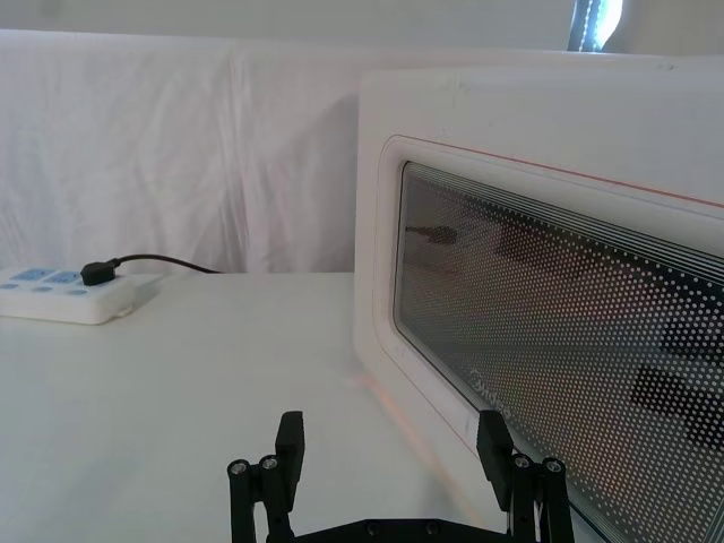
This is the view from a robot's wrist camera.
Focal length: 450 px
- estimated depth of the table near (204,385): 38 centimeters
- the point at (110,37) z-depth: 57 centimeters
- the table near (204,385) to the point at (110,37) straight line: 47 centimeters
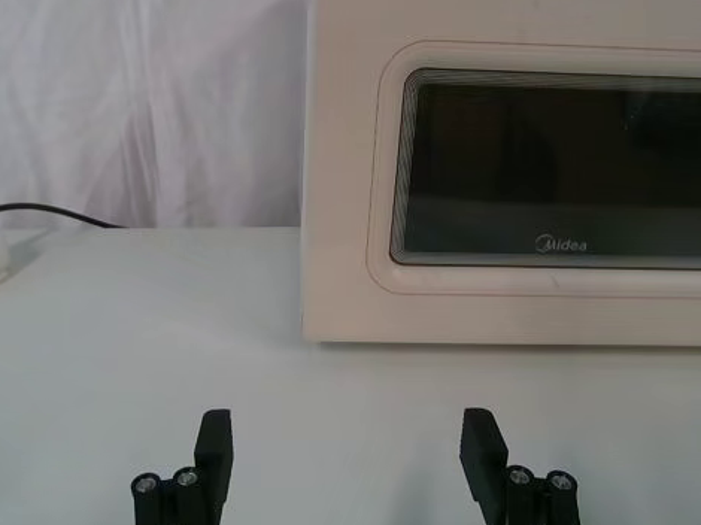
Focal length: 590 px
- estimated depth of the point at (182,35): 59 centimeters
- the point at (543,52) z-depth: 33 centimeters
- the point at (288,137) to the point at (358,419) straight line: 38 centimeters
